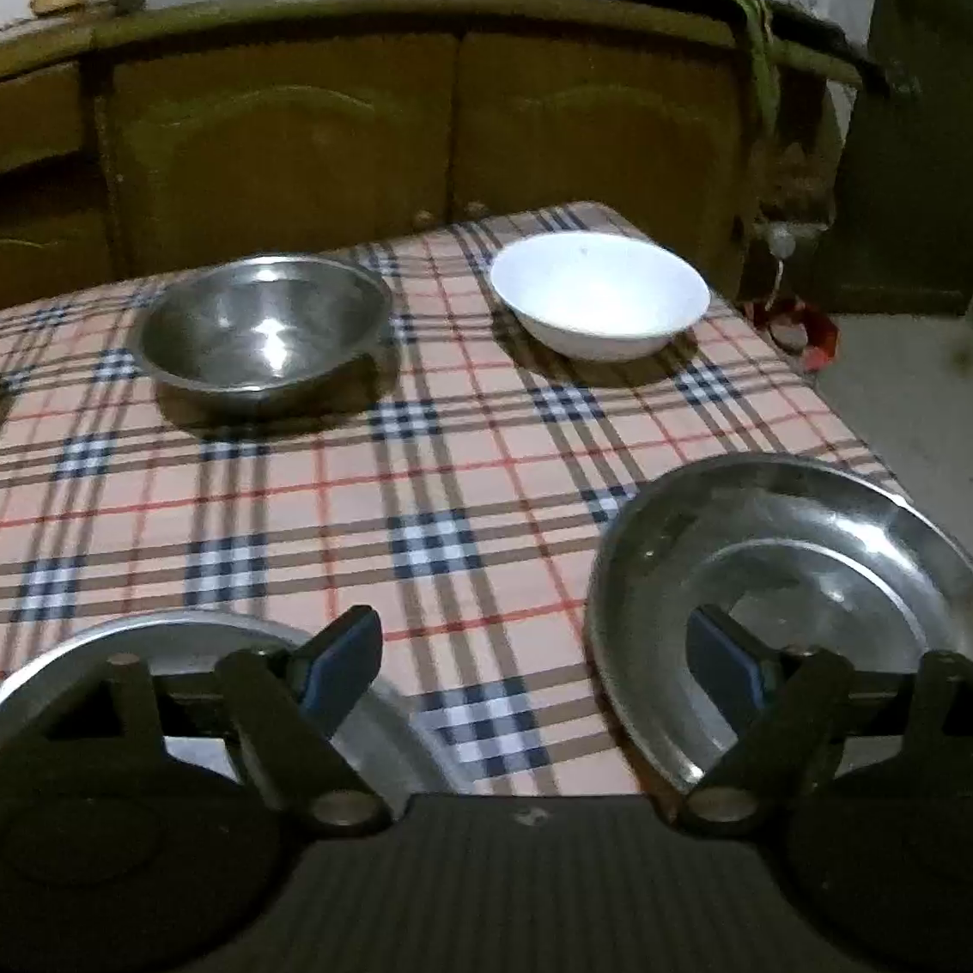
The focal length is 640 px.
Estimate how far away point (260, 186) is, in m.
0.58
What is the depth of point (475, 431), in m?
0.36
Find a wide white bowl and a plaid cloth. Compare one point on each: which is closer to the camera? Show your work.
Wide white bowl: pixel (598, 295), depth ≈ 47.0 cm
Plaid cloth: pixel (386, 486), depth ≈ 32.2 cm
Compare the depths: 32.2 < 47.0
Closer: plaid cloth
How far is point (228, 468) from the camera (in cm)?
31.9
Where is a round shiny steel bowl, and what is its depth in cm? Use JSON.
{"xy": [263, 331], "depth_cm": 40.2}
